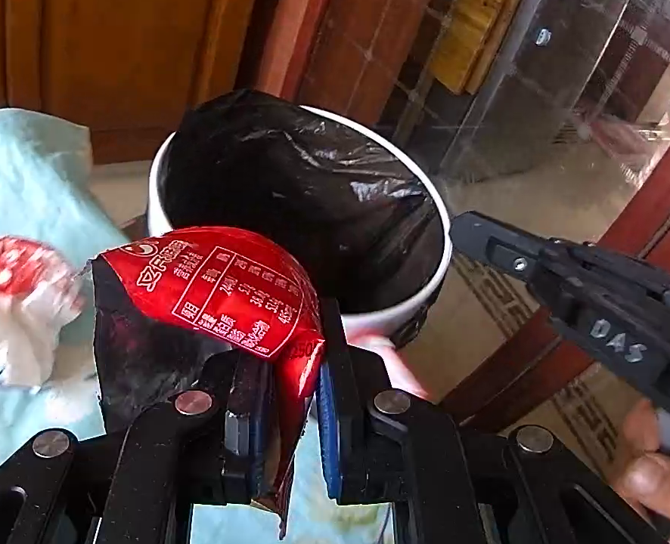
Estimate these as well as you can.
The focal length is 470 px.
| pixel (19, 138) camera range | 26.7 centimeters |
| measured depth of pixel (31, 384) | 17.0 centimeters |
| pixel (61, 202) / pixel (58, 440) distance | 22.9 centimeters |
